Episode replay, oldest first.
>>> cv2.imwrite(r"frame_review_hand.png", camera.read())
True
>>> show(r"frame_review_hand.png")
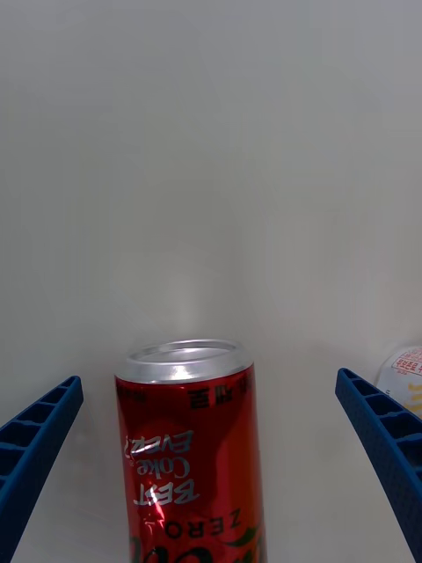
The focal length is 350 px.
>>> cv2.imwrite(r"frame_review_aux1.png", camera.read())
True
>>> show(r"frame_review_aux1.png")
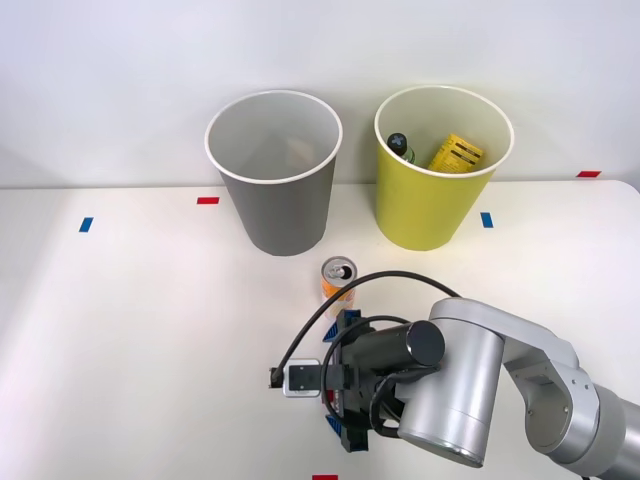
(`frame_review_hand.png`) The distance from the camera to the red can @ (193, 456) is 0.107 meters.
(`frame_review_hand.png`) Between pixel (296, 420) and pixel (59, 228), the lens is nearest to pixel (59, 228).
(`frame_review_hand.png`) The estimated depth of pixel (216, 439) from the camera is 0.109 meters.
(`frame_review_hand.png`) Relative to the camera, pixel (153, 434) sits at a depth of 0.109 meters.
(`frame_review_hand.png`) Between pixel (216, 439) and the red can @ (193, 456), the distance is 0.009 meters.
